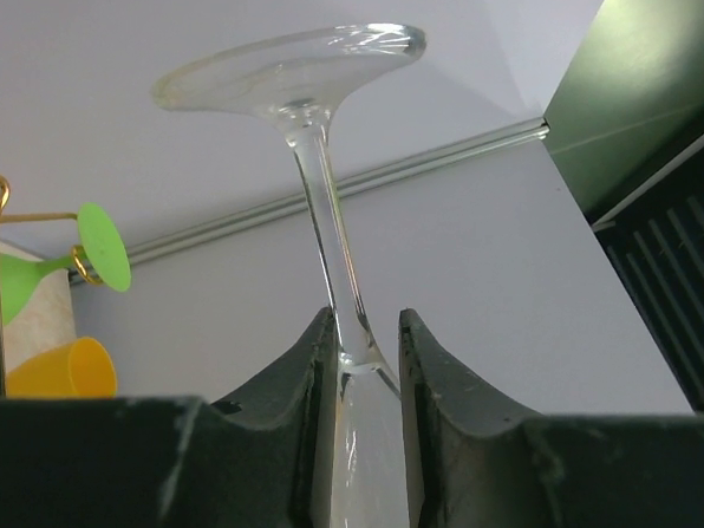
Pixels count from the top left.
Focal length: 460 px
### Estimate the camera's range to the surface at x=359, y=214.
35.6 in

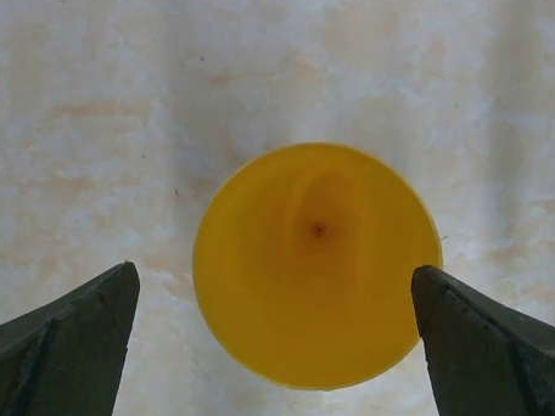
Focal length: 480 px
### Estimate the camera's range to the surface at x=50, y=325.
3.7 in

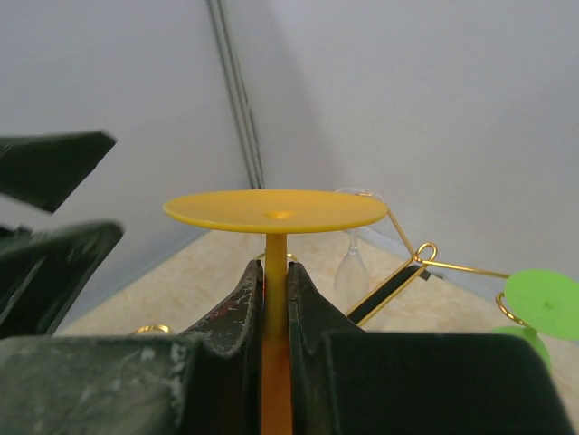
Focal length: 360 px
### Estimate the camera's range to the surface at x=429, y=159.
24.2 in

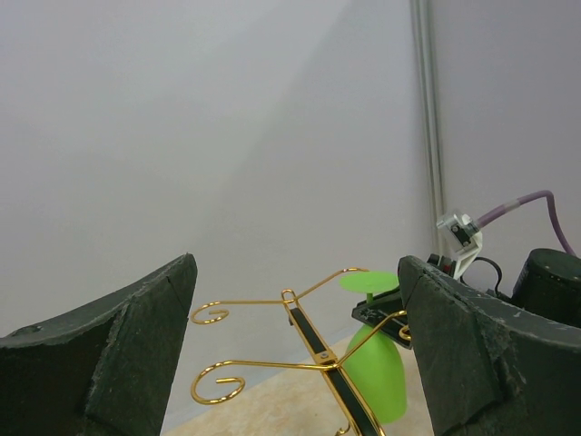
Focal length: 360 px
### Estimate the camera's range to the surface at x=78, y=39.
21.2 in

